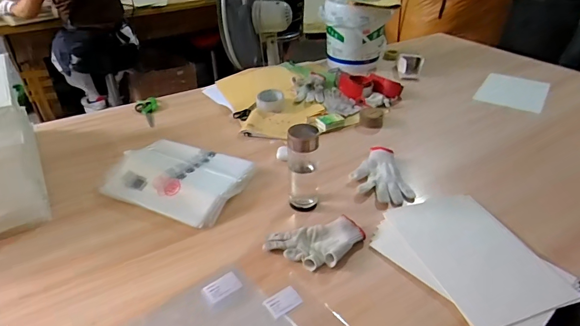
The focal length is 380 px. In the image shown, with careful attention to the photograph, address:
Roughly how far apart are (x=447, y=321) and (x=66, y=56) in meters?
2.116

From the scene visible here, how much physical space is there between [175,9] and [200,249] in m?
1.996

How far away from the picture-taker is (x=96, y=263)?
2.402ft

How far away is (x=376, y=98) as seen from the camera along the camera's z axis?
1205 mm

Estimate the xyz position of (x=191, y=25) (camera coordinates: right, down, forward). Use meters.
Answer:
(-0.629, -0.883, 2.420)

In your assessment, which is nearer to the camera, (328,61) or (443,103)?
(443,103)

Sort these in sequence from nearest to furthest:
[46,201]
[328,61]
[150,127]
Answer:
1. [46,201]
2. [150,127]
3. [328,61]

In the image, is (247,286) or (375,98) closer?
(247,286)

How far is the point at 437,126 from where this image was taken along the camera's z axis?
1.402 m

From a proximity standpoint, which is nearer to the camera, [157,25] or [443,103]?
[443,103]

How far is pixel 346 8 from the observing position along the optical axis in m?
1.310

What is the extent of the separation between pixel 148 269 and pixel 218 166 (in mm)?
291

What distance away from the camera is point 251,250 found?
73.1cm

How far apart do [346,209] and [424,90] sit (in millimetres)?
741

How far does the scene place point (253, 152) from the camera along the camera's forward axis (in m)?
1.027

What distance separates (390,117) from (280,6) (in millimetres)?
638

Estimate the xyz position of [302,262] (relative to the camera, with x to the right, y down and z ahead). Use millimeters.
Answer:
(23, 186, 700)

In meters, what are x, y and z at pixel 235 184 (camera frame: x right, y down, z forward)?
(-0.125, 0.050, 0.864)

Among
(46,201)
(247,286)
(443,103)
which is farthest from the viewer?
(443,103)

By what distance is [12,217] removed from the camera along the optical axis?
2.514ft

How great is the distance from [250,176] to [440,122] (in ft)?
2.699

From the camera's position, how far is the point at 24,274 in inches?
27.26

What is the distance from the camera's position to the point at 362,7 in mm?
1282
